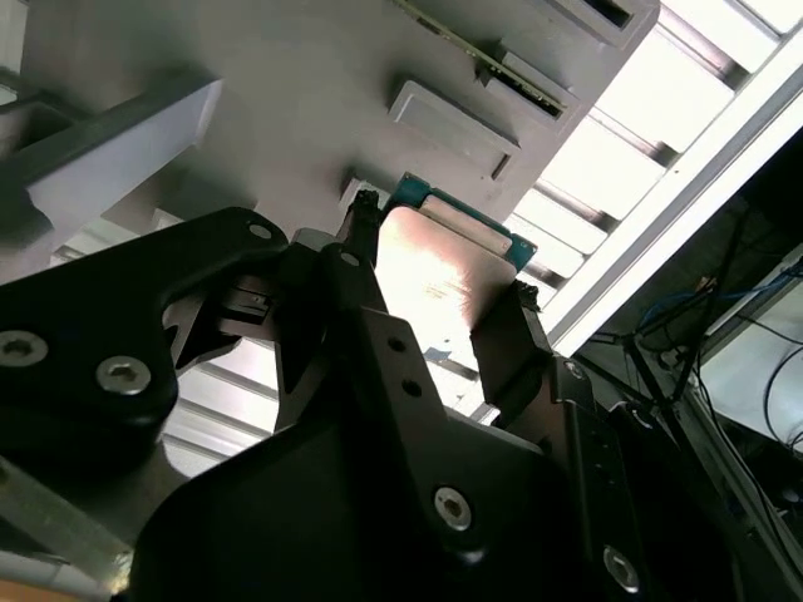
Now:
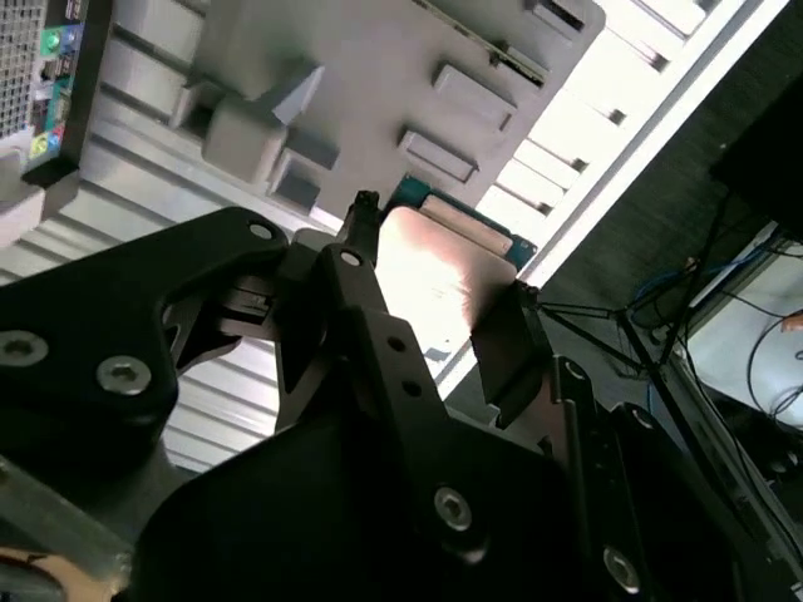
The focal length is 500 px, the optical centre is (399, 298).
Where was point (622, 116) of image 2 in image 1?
[674, 153]
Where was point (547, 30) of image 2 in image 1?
[569, 28]
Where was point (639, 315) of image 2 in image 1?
[647, 339]
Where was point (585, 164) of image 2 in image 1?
[616, 221]
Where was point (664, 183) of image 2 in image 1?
hidden
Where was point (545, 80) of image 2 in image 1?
[563, 107]
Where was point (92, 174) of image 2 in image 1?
out of view
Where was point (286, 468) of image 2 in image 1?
on the gripper
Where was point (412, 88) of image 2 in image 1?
[358, 114]
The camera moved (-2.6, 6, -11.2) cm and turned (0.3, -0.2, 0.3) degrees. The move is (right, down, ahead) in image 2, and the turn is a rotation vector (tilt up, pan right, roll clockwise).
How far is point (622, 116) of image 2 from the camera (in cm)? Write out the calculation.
Same point in image 1: (674, 153)
Lens distortion: small
With the camera's turn undone = (674, 153) rotated by (-0.3, 0.2, -0.3) degrees = (675, 154)
Disparity in x = 675 - 622 = 53 px
Pixels from centre = 675 - 399 = 276 px
Depth = (focal length · move right - pixels from centre · move ahead) / disparity = (500 · (-2.6) - 276 · (-11.2)) / 53 = (-1300 - (-3091.2)) / 53 = 1791.2 / 53 = 33.8 cm
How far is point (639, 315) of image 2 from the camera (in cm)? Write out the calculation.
Same point in image 1: (647, 339)
Lens distortion: small
With the camera's turn undone = (647, 339) rotated by (-0.3, 0.2, -0.3) degrees = (650, 340)
Disparity in y = 340 - 315 = 25 px
Pixels from centre = 340 - 298 = 42 px
Depth = (focal length · move down - pixels from centre · move ahead) / disparity = (500 · 6 - 42 · (-11.2)) / 25 = (3000 - (-470.4)) / 25 = 3470.4 / 25 = 138.8 cm
